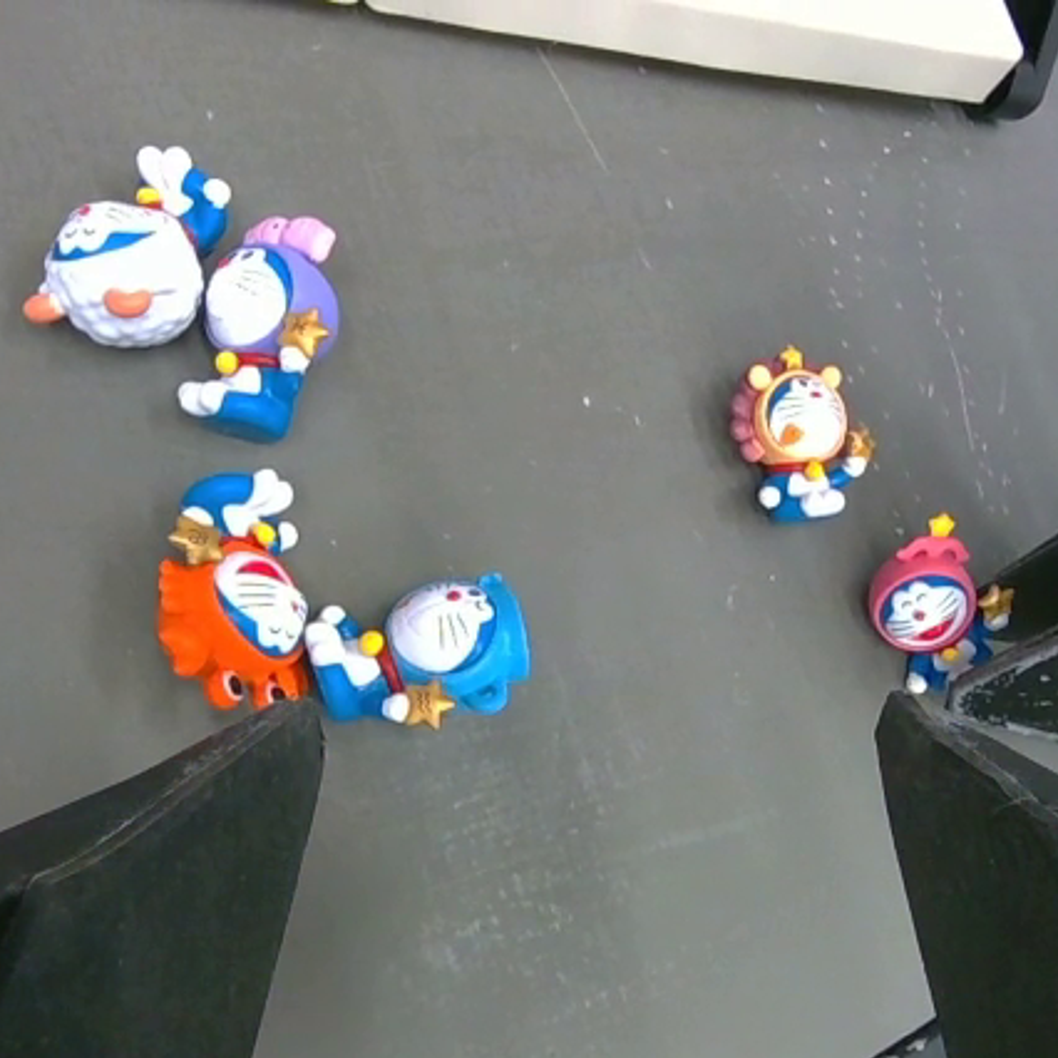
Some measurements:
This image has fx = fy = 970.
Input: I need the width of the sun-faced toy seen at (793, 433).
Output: approx. 32 mm
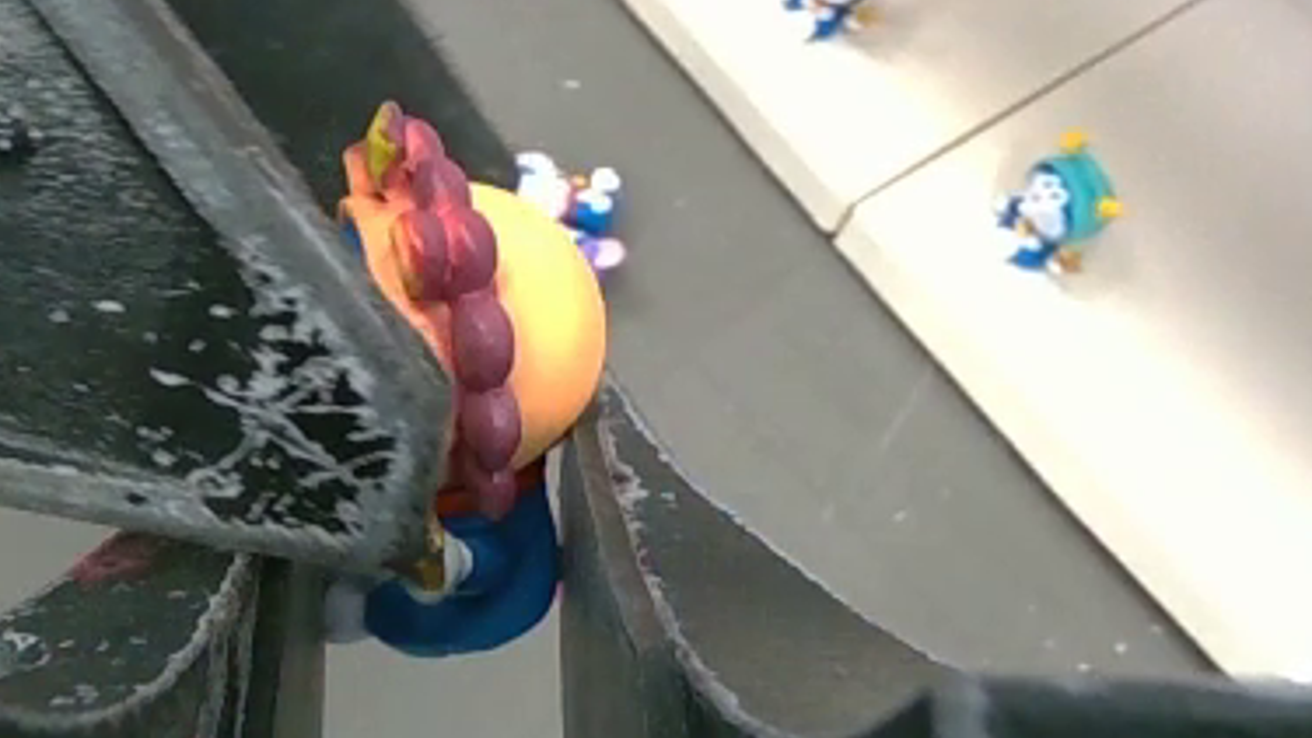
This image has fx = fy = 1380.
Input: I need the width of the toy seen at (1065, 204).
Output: approx. 28 mm
